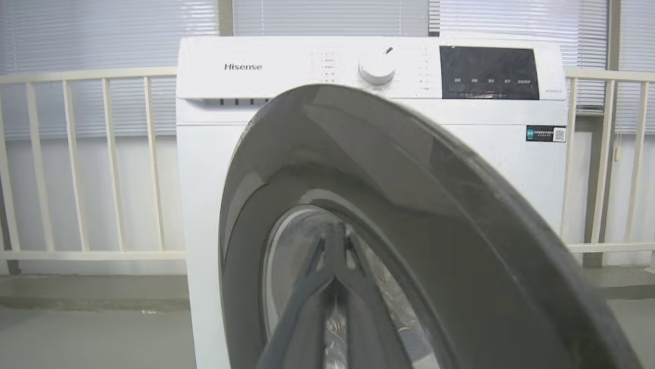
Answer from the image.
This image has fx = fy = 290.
- For this image, determine the depth of the point at [38, 246]. Answer in mm.
- Depth: 1197 mm.
- Which one's further back, the point at [119, 167] or the point at [205, 185]?
- The point at [119, 167].
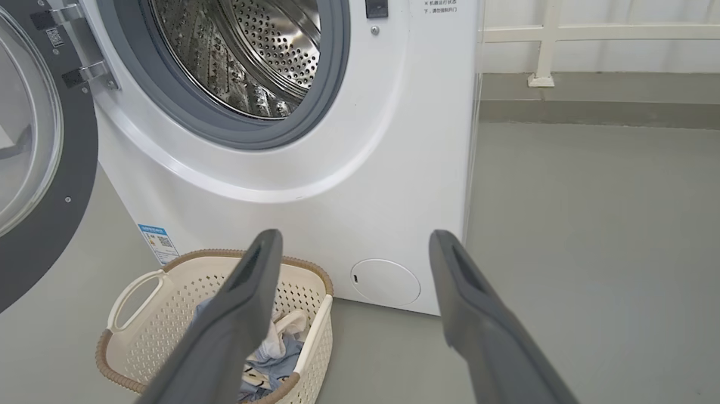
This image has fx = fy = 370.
- For this image, determine the depth of the point at [601, 271]. Answer in mm.
- Depth: 620 mm.
- Which one's further back, the point at [537, 39] or the metal hinge at pixel [76, 38]?
- The point at [537, 39].
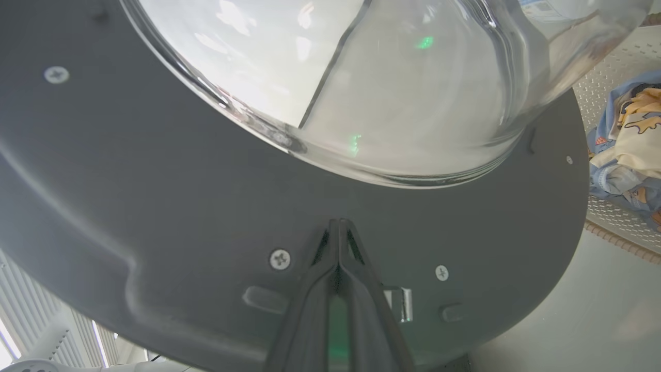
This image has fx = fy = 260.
- For this image, determine the depth of the point at [582, 263]. Answer in mm.
- Depth: 402 mm.
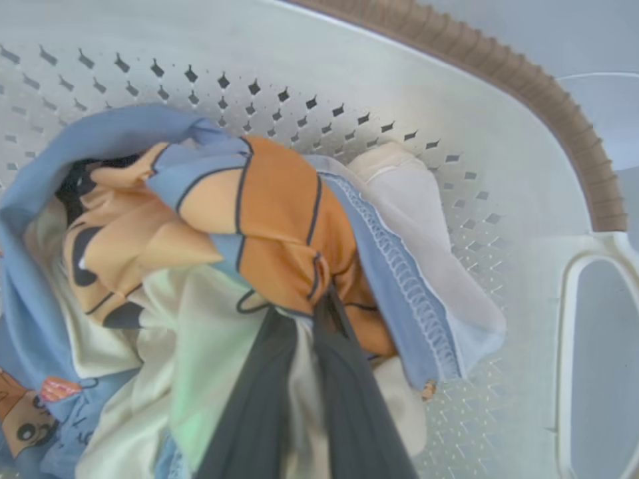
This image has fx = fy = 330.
- For this image, determine the depth of the point at [12, 297]. Answer in mm.
- Depth: 121 mm.
